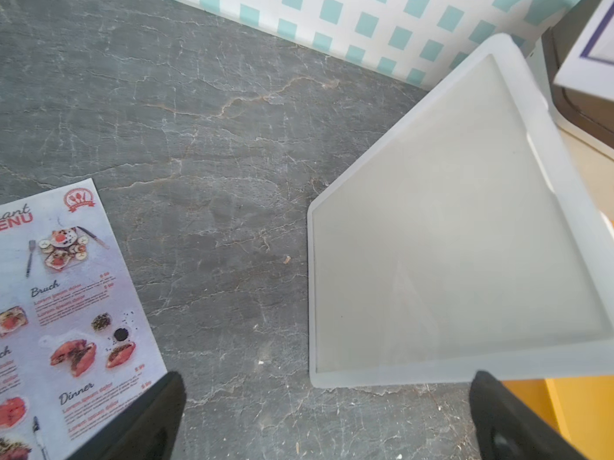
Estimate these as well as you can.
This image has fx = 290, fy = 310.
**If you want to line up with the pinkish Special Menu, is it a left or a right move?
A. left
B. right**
A

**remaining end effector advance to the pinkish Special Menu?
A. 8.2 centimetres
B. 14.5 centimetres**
A

